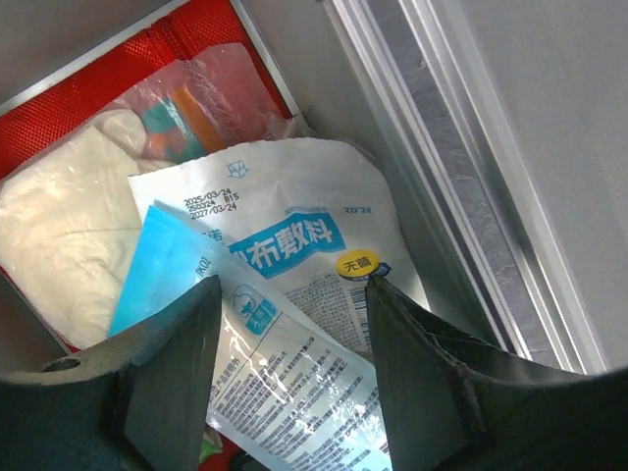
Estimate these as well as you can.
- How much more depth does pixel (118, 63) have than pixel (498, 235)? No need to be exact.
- By about 0.07 m.
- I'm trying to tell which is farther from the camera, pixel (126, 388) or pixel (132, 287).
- Probably pixel (132, 287).
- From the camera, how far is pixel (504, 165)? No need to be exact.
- Pixel (504, 165) sits about 0.08 m away.
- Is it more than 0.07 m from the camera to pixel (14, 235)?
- Yes.
